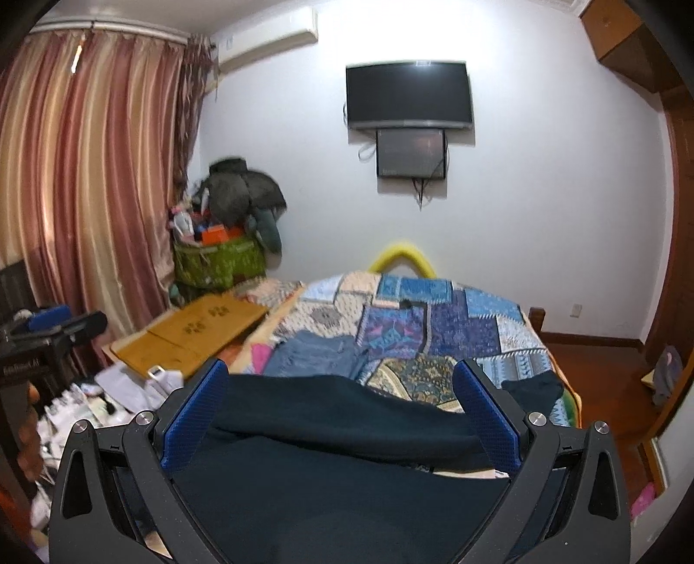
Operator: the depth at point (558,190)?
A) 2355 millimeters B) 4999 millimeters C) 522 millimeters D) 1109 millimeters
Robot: D
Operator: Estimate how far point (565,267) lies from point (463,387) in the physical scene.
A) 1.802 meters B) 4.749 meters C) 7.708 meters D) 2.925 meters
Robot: A
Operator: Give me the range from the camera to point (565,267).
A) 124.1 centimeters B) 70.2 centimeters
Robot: A
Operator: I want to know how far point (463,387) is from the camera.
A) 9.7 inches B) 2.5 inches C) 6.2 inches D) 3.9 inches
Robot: D
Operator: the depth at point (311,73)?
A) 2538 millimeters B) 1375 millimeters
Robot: B
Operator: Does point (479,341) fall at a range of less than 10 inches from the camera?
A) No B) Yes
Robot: A
